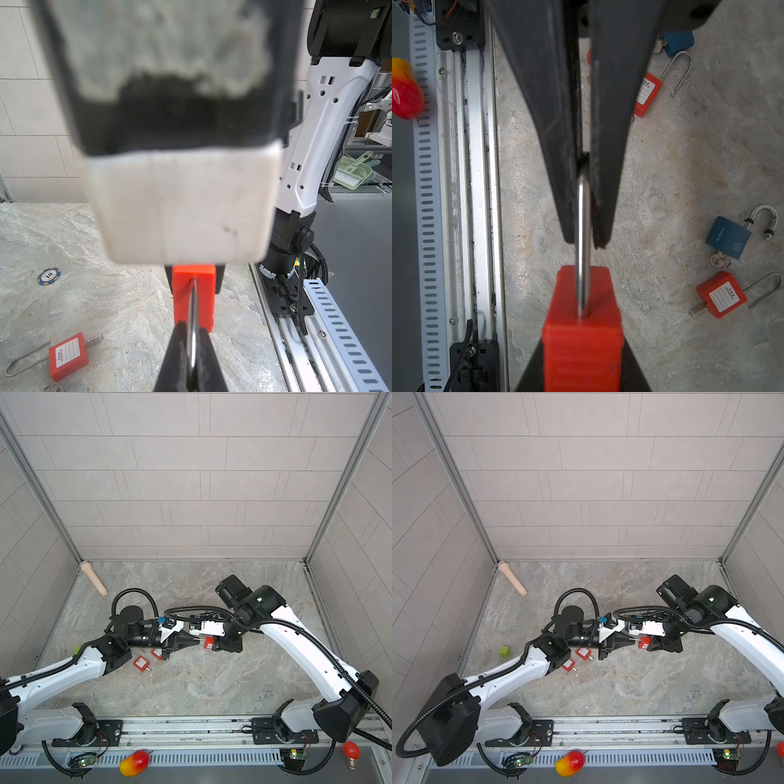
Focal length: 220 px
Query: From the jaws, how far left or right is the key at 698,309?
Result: 16.5 cm to the right.
